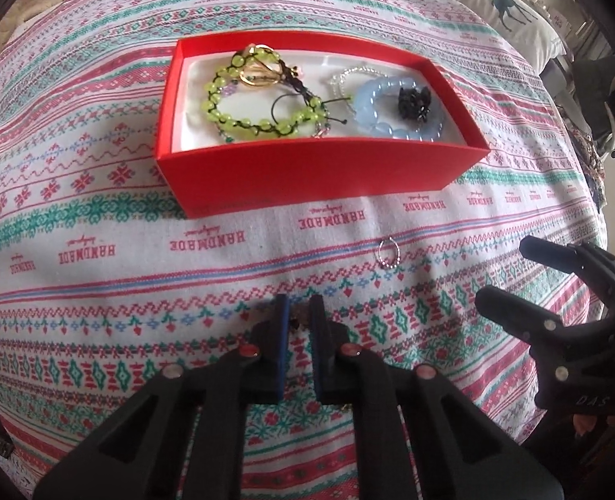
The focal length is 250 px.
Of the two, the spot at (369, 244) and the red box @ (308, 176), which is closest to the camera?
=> red box @ (308, 176)
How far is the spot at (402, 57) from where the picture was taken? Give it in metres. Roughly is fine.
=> 0.13
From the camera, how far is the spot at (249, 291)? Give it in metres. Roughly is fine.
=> 0.12
